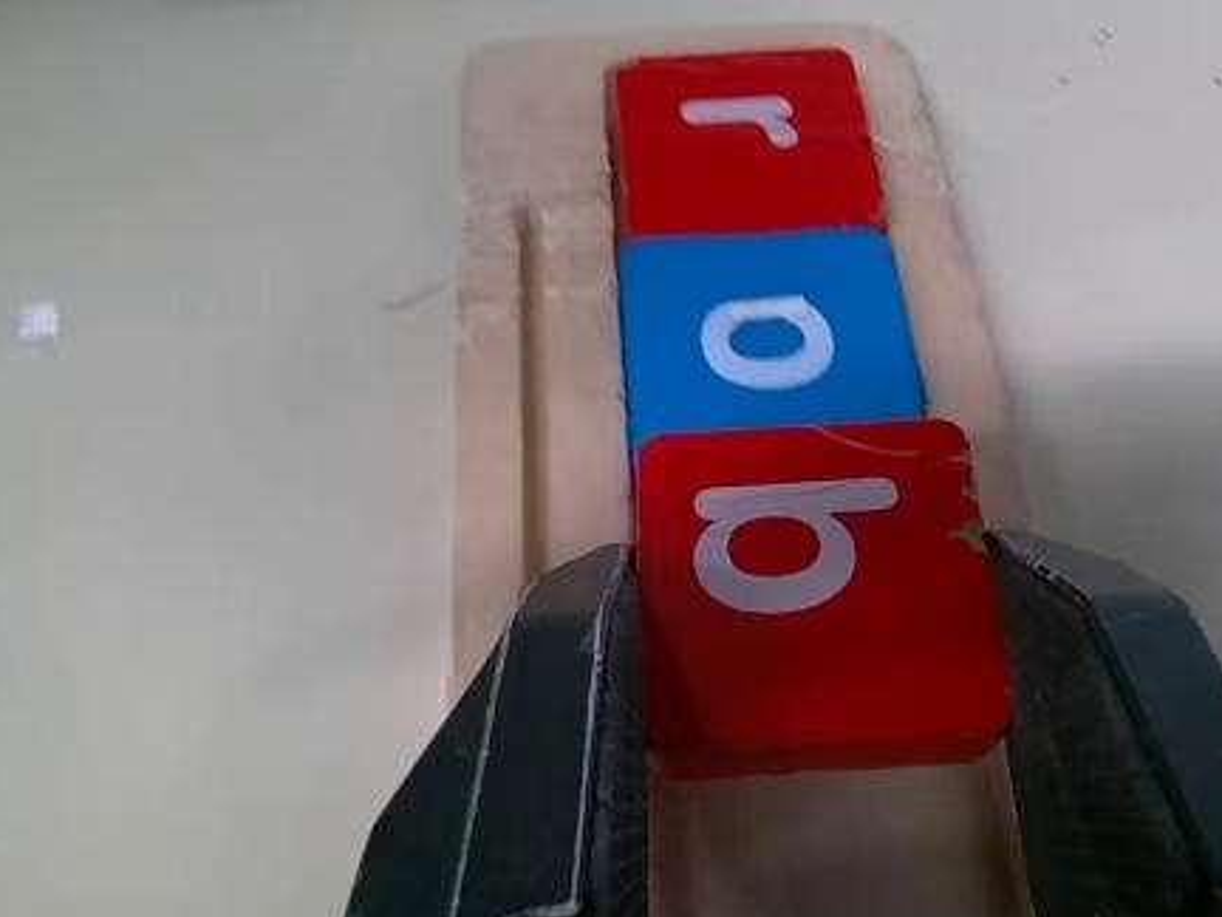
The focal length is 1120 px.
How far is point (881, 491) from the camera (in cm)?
11.0
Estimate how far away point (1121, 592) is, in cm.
8.2
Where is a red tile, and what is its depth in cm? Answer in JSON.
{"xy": [818, 612], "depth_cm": 10.3}
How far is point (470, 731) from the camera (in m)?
0.072
